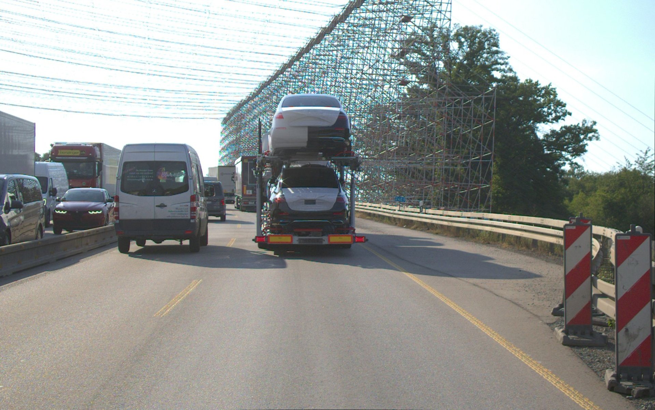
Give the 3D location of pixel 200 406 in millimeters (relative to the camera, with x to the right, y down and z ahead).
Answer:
(-883, 1445, 8292)

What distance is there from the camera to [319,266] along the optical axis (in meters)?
23.3

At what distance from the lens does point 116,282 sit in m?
19.1

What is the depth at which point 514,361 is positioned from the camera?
34.6 feet

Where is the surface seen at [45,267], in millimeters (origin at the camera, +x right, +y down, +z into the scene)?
(-5408, 1280, 22579)

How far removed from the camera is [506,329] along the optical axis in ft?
42.9

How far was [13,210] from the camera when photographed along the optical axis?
2410 cm

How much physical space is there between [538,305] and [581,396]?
6.98 meters

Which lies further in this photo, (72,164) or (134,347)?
(72,164)

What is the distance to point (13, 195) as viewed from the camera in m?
25.6

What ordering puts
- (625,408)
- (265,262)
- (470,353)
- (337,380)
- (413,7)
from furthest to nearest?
(413,7) > (265,262) > (470,353) > (337,380) > (625,408)

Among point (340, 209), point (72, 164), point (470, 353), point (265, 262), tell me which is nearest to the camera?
point (470, 353)

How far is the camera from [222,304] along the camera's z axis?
50.7ft

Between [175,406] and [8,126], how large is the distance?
2982cm

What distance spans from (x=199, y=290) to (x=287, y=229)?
9.22 m

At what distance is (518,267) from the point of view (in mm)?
23649

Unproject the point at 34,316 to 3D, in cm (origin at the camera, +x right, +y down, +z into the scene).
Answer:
(-345, 137, 1390)

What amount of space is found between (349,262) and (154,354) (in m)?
13.9

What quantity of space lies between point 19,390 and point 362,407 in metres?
2.62

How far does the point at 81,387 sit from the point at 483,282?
1179 cm

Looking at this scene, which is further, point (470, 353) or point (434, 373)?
point (470, 353)

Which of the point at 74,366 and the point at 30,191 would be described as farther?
the point at 30,191

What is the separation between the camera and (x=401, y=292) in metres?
17.6
